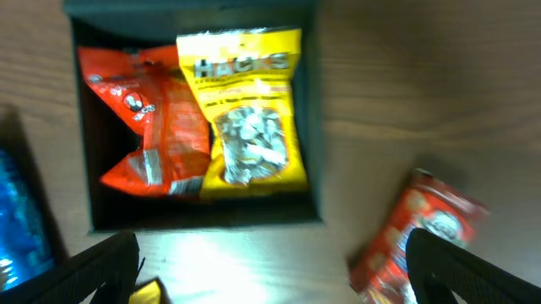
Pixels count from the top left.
Where's the yellow packet @ (237, 62) relative to you, gripper frame, all three ways?
Answer:
Move the gripper 2.9cm left, 4.0cm up and 19.2cm forward.
How far forward along the tool axis does the orange-red snack packet @ (136, 80) sit relative to the gripper's fingertips?
Answer:
17.5cm from the fingertips.
How far do the fingertips need to slide left or right to match up with the Hello Panda packet @ (433, 208)?
Answer:
16.0cm right to line up with the Hello Panda packet @ (433, 208).
Up-down offset from the TCP line to the orange-red snack packet @ (136, 80), per the wrist camera?
Answer:
2.7cm up.
How far in the gripper's pointing direction does the Hello Panda packet @ (433, 208) lie beyond the fingertips?
Answer:
Roughly 14.7cm ahead of the tips.
